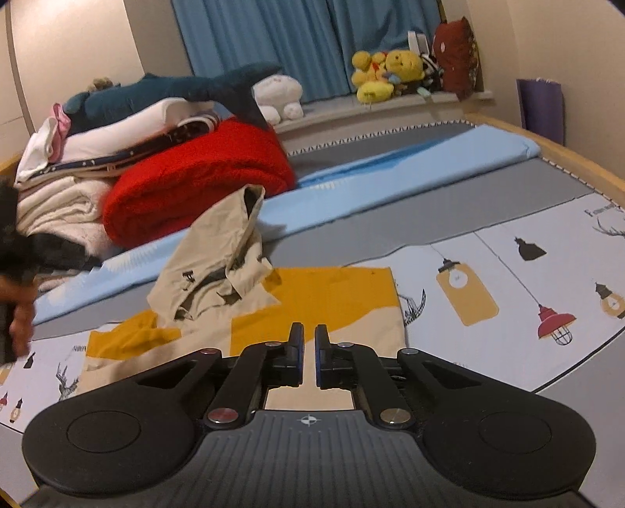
[request] What's the 3D distance the spot at pixel x=79, y=290 to the plush shark located at x=176, y=90? Write numbers in words.
[reply] Sixty-eight centimetres
[request] i need the depth for the plush shark located at x=176, y=90
Write numbers in words.
[reply] Seventy-two centimetres
[request] What's the straight distance from the spot at pixel x=149, y=315 over to the spot at pixel x=337, y=260? Write numbers in words.
[reply] Thirty-nine centimetres
[request] I want to know how far the spot at pixel x=474, y=241 is from the camera. Write numbers in words.
[reply] Forty-six centimetres
[request] distance from camera to the spot at pixel x=149, y=315? Write numbers in words.
[reply] Fifty-two centimetres
[request] What's the distance from my viewpoint to the spot at pixel x=79, y=290? Write numbers in words.
[reply] Sixty-seven centimetres
[request] Which is the far one, the spot at pixel x=269, y=28 or the spot at pixel x=333, y=254?
[reply] The spot at pixel x=269, y=28
